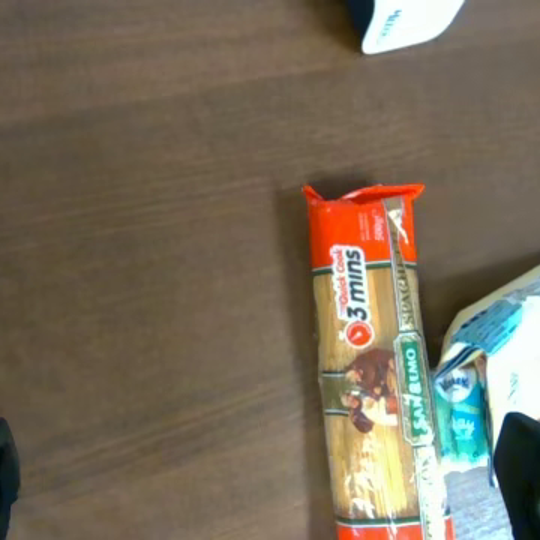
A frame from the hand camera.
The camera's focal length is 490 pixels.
Which way to the pasta packet at (372, 359) from the tool tip, left or right? Answer in a sentence. Horizontally, the pasta packet at (372, 359) is offset from the gripper to the right.
Looking down the gripper's axis, how far ahead of the tips is the pasta packet at (372, 359)? Answer in a sentence. In the pointing direction, the distance still to close between the jaws and the pasta packet at (372, 359) is 22.0cm.
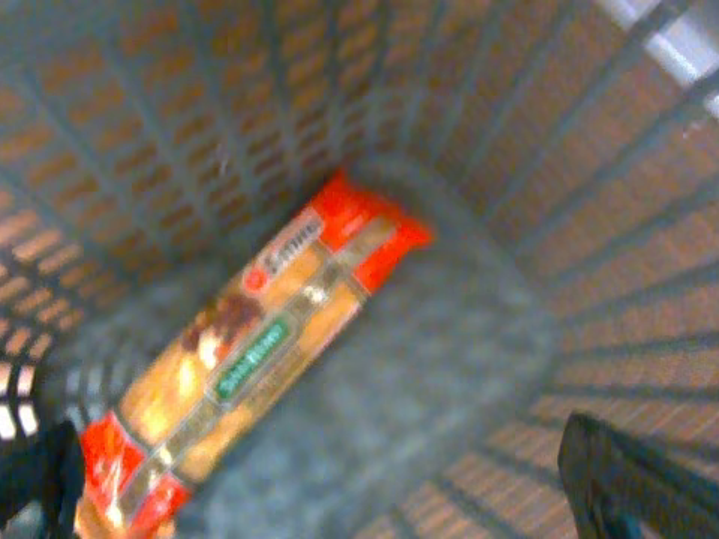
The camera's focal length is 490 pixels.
Which way to the long package from the tool tip, left or right? Answer in a sentence. Horizontally, the long package is offset from the gripper to the left.
Looking down the gripper's axis, how far ahead of the tips is the long package? Answer in a sentence. In the pointing direction, the distance still to close between the jaws and the long package is 20.8cm.
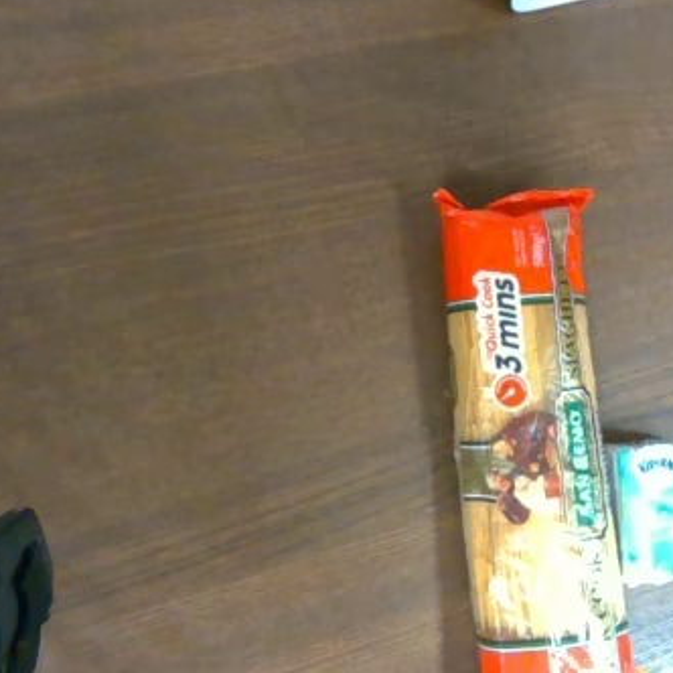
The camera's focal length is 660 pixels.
Which way to the long package from the tool tip, left or right? Answer in a sentence. Horizontally, the long package is offset from the gripper to the right.
Looking down the gripper's axis, how far ahead of the tips is the long package? Answer in a sentence. In the pointing direction, the distance still to close between the jaws and the long package is 21.2cm.
